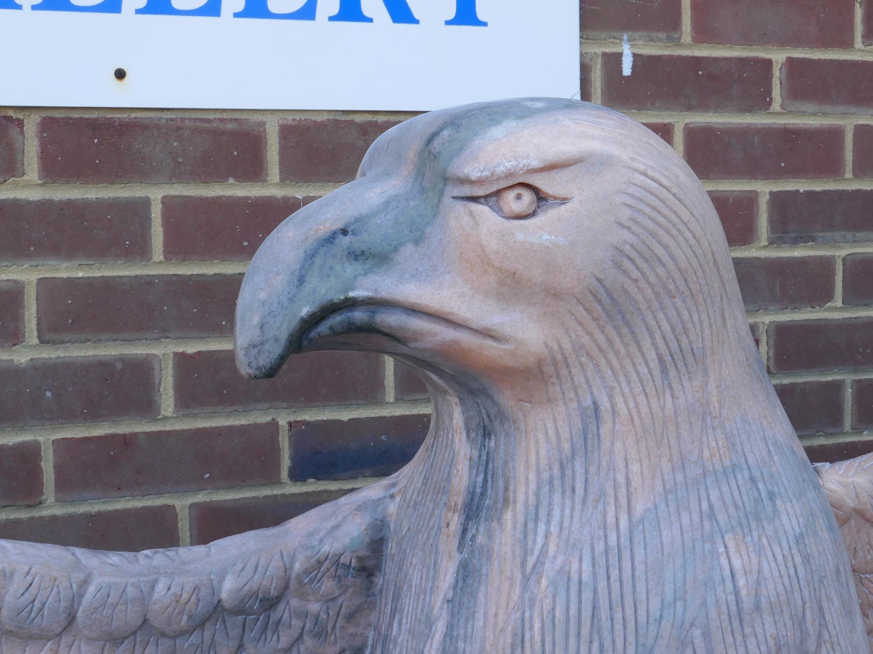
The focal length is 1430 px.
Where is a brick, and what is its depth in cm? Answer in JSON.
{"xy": [165, 462], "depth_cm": 135.3}
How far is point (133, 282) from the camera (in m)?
1.324
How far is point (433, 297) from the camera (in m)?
0.853
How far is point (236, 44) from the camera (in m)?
1.304
